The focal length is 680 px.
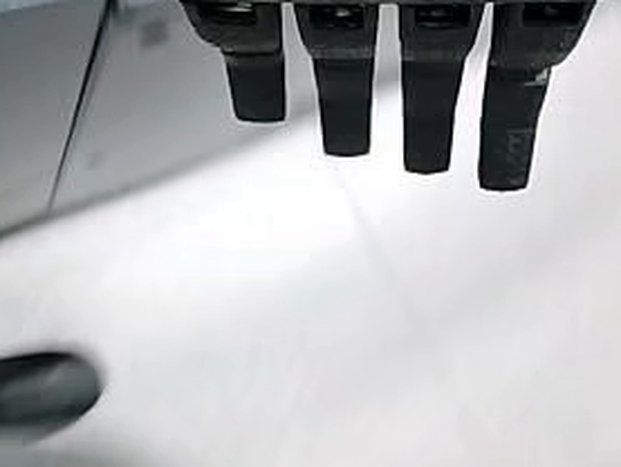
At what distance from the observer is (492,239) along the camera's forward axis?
28.33 inches

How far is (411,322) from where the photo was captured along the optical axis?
26.12 inches

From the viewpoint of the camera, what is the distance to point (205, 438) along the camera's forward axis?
571mm

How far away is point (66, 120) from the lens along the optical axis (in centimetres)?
28.3

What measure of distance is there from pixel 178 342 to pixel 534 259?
0.392 meters

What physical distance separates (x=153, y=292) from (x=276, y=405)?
0.141m

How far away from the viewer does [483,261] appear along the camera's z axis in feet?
2.325

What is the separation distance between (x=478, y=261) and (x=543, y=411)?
17.0 centimetres

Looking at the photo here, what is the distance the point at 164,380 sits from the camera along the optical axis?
56.8cm

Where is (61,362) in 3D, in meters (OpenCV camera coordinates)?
(-0.185, 0.096, 0.543)

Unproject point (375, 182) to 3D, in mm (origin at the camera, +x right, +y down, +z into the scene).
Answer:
(66, -51, 677)

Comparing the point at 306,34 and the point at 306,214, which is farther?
the point at 306,214

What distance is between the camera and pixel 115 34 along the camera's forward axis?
0.221m

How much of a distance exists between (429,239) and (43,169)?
0.424 metres

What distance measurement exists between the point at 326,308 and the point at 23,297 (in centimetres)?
24.7

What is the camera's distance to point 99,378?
21.70 inches

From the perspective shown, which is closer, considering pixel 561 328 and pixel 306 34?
pixel 306 34

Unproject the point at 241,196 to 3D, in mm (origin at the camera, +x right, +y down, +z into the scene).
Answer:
(-60, -34, 620)

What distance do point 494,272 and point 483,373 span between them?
0.348 feet

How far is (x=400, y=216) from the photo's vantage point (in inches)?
26.83
